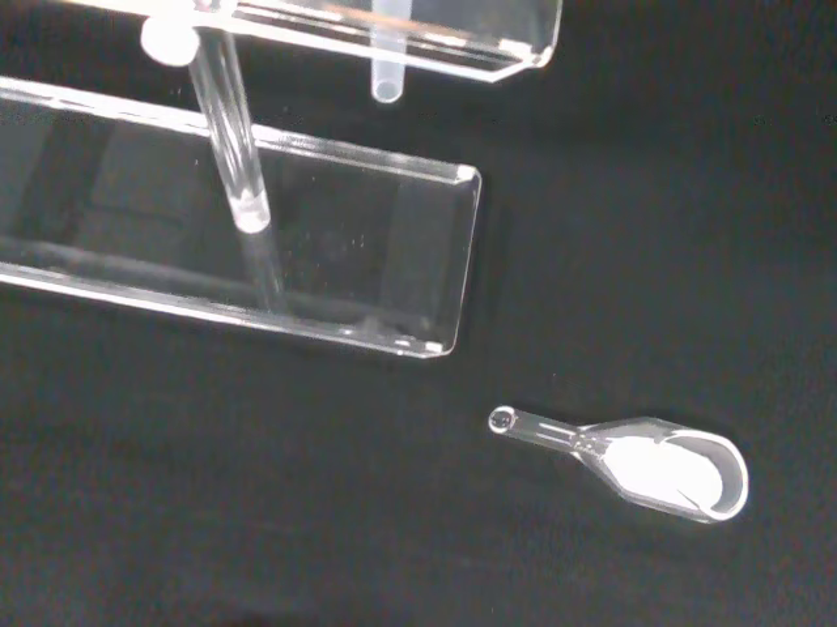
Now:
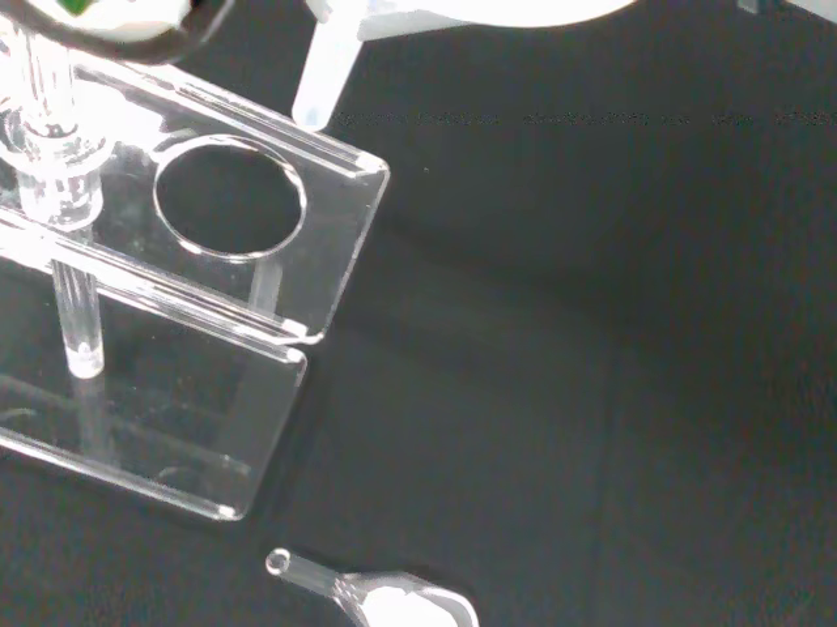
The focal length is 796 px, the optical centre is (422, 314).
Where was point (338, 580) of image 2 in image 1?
[573, 434]
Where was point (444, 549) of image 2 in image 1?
[682, 387]
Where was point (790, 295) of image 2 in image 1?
out of view
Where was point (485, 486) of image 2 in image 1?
[719, 312]
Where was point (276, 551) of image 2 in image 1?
[498, 409]
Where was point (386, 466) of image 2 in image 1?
[598, 304]
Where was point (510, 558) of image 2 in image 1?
[763, 388]
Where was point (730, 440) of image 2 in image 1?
out of view
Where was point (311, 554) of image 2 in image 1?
[535, 406]
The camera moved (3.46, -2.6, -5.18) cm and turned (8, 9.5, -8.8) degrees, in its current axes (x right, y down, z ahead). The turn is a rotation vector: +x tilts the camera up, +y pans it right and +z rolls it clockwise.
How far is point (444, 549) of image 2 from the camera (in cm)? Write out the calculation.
Same point in image 1: (682, 387)
Lens distortion: small
With the camera's turn undone = (682, 387) rotated by (-8, -9.5, 8.8) degrees = (525, 525)
Shift in x = 525 - 444 = 81 px
Pixels from centre = 525 - 422 = 103 px
Depth = (focal length * move right - pixels from centre * move ahead) / shift = (796 * 3.46 - 103 * (-5.18)) / 81 = (2754.16 - (-533.54)) / 81 = 3287.7 / 81 = 40.6 cm
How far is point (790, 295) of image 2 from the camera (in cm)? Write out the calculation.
Same point in image 1: out of view, so can't triangulate
Depth: about 57.1 cm
